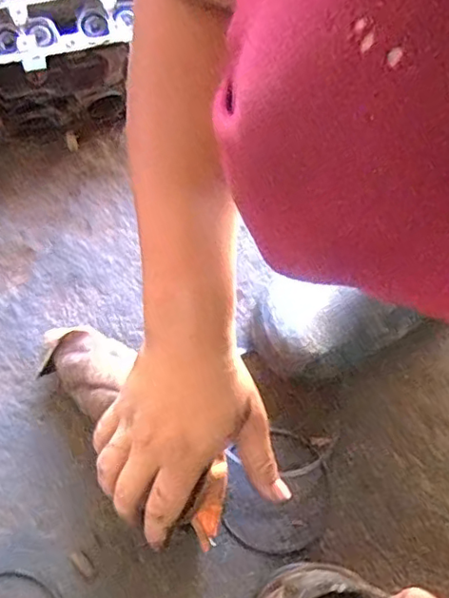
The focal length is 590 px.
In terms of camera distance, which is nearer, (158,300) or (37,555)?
(158,300)

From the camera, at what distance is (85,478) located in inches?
18.97

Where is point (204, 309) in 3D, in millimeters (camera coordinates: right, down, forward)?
(-16, 8, 397)

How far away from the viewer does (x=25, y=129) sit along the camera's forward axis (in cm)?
59.1

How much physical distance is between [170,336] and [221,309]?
38 millimetres

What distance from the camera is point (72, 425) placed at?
499mm

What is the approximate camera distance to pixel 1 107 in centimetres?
56.1

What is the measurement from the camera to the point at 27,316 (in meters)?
0.539

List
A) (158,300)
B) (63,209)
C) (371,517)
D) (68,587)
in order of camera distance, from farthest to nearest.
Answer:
1. (63,209)
2. (371,517)
3. (68,587)
4. (158,300)

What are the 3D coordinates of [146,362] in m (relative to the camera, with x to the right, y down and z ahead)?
(-0.056, 0.045, 0.405)

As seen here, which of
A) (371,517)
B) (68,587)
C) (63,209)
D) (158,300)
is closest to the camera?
(158,300)

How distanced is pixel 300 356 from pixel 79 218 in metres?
0.262

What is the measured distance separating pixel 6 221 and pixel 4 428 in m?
0.219

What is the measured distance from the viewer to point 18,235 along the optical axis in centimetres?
57.9

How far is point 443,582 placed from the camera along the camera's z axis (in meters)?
0.490

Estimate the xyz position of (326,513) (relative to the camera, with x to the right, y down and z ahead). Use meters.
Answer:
(0.081, 0.179, 0.499)

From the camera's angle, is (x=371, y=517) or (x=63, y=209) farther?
(x=63, y=209)

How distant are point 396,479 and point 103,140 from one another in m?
0.445

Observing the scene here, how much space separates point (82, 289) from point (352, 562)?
33.5cm

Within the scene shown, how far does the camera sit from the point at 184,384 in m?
0.394

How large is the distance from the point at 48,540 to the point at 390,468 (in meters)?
0.295

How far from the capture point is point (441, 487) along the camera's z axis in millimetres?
525

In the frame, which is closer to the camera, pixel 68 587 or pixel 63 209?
pixel 68 587
